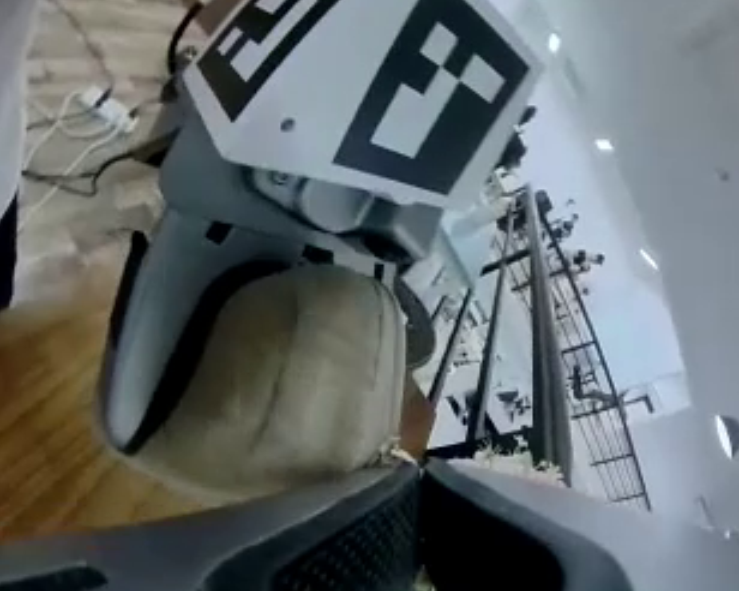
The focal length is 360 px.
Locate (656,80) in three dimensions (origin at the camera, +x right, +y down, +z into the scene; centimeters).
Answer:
(285.1, -222.6, 264.1)

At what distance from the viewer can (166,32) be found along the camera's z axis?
4.888 ft

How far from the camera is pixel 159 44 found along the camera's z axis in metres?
1.44

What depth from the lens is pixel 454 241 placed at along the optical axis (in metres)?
1.42

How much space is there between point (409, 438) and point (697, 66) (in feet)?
13.73

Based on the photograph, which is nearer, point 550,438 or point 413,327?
point 550,438

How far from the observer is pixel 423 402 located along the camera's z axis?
816 millimetres

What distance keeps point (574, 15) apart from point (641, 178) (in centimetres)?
201.6

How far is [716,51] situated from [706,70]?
0.26 metres

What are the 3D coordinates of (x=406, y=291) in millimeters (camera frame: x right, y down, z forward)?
(129, -12, 1267)

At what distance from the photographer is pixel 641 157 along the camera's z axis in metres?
3.14

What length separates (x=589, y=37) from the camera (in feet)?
9.73

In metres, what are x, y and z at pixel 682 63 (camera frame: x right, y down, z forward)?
(2.972, -2.298, 2.346)

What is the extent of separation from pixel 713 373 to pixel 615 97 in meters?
3.62

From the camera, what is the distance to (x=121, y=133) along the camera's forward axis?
1.18 metres

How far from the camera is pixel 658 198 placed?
316.4 centimetres

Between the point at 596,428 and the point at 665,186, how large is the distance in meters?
3.64

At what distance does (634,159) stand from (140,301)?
179.99 inches

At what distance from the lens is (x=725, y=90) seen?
2.10m
